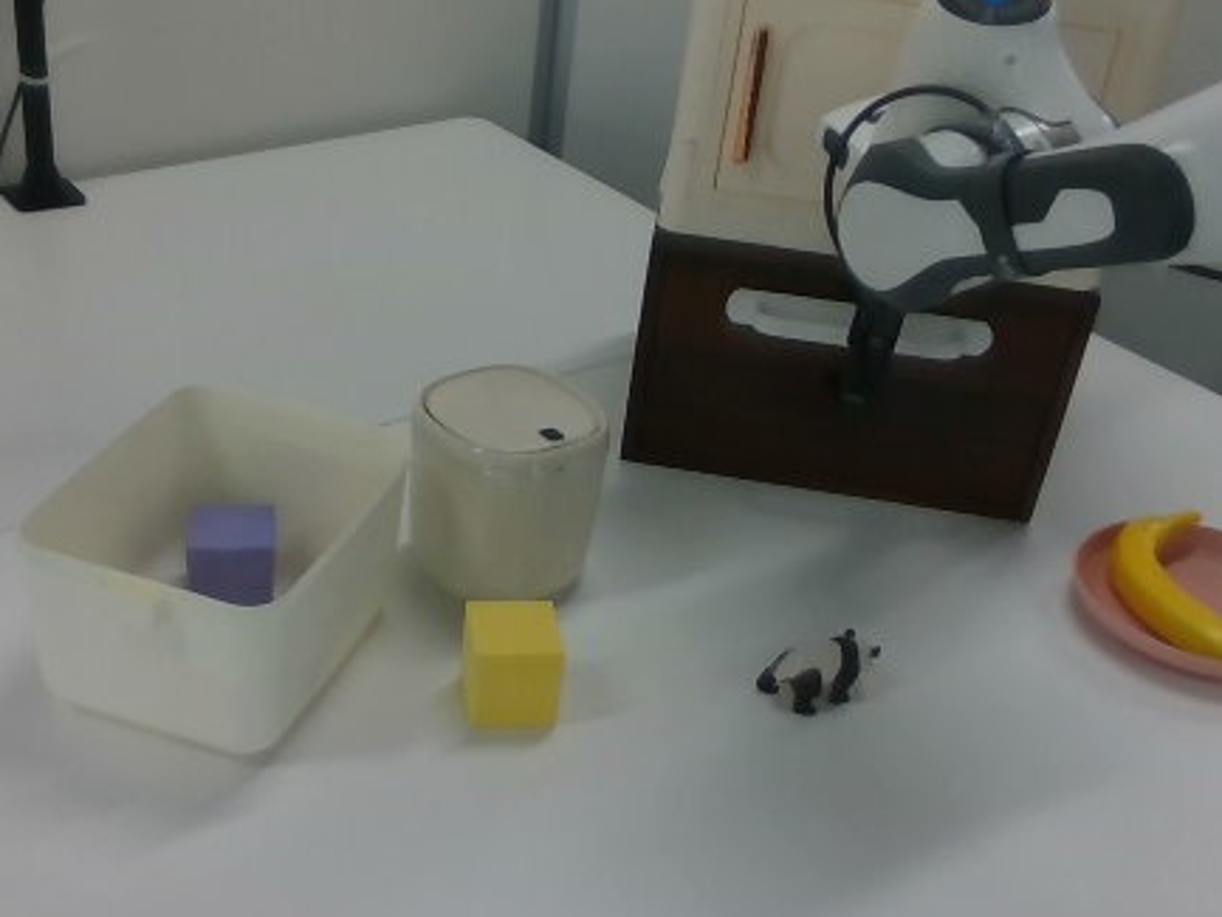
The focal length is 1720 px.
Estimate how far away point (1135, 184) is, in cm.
84.9
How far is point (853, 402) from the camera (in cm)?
128.6
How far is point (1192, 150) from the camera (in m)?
0.833
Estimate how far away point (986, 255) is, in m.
0.947
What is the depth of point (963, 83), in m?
1.041
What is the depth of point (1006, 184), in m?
0.917
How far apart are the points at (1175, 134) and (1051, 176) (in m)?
0.068
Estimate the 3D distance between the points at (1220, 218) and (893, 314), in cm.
38.9
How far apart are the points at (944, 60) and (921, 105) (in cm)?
3.7
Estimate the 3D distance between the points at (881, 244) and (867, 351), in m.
0.219
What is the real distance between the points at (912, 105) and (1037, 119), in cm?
8.6
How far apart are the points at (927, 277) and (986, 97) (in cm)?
13.4
